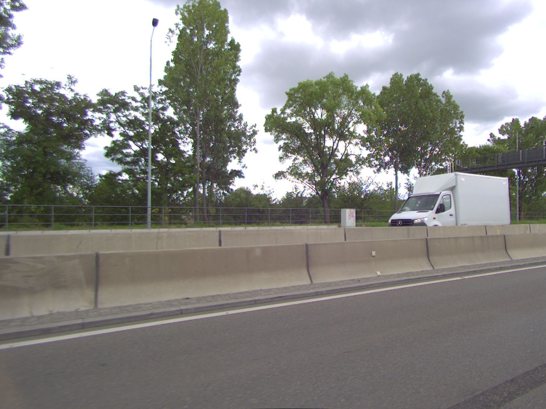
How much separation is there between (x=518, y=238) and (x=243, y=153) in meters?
23.9

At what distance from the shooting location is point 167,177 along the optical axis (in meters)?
26.7

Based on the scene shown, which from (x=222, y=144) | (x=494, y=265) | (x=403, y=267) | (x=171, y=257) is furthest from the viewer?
(x=222, y=144)

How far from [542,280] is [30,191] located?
83.2 ft

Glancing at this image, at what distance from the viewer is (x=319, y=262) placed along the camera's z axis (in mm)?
6593

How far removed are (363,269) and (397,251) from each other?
1178 mm

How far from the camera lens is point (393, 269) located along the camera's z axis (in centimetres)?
735

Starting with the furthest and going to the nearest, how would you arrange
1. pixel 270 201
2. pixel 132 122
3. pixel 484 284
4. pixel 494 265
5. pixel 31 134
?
pixel 270 201, pixel 132 122, pixel 31 134, pixel 494 265, pixel 484 284

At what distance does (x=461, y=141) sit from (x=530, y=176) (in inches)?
887

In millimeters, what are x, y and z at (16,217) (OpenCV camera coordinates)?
(-15436, 741, 21331)

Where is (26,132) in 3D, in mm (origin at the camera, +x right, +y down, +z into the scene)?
(-15025, -4233, 21593)

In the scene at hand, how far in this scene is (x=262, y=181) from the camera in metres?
36.0

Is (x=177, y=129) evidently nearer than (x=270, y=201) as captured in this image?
Yes

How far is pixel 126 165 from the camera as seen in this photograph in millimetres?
30712

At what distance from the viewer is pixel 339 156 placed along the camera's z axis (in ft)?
116

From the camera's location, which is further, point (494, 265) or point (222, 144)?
point (222, 144)

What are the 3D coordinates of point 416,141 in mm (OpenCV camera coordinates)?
(16281, -6845, 37170)

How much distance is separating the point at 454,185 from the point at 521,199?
57089 millimetres

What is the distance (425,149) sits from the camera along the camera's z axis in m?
41.2

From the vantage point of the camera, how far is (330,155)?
1335 inches

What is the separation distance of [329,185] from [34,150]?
953 inches

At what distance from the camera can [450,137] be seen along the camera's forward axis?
134 ft
